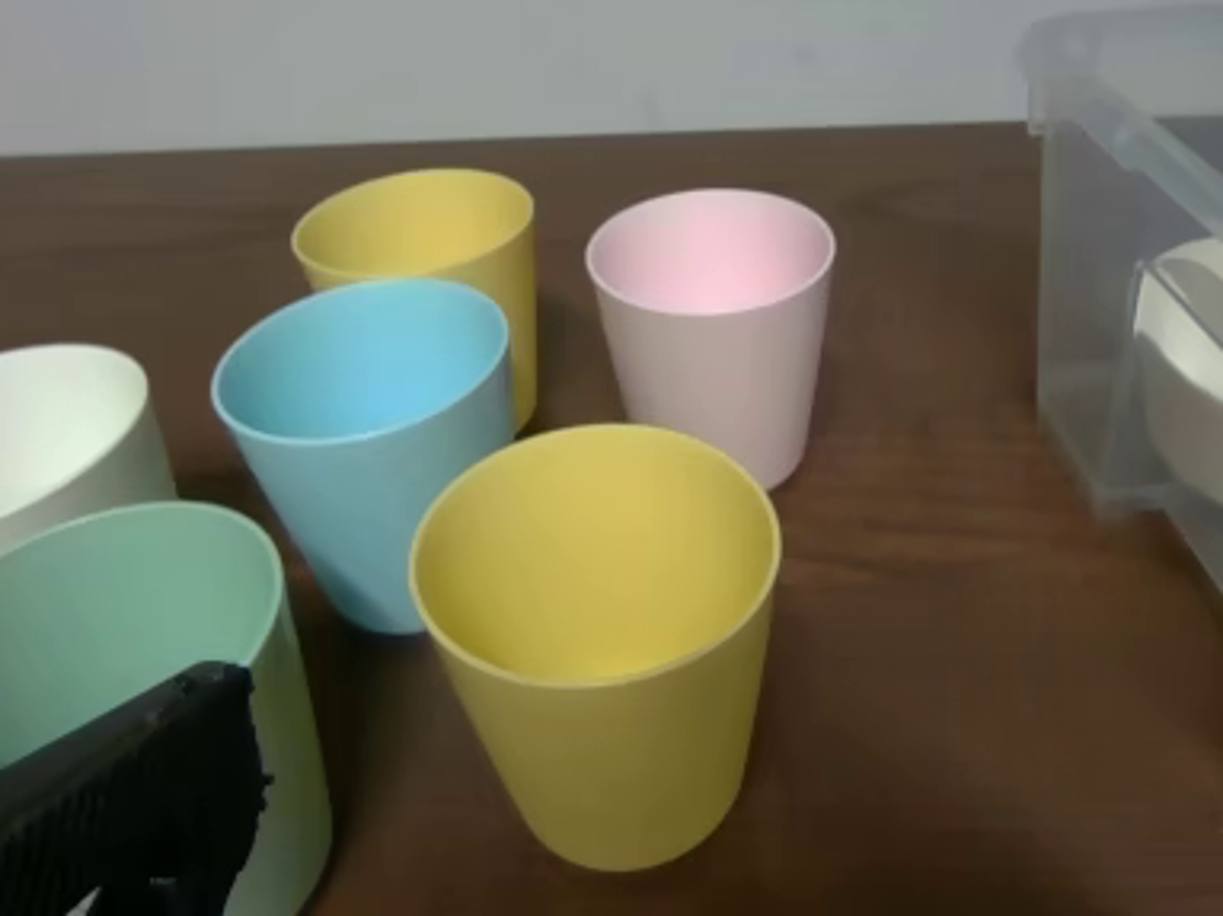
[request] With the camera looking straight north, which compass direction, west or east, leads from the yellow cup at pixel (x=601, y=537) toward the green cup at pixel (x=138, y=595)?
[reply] West
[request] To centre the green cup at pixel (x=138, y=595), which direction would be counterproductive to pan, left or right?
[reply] Right
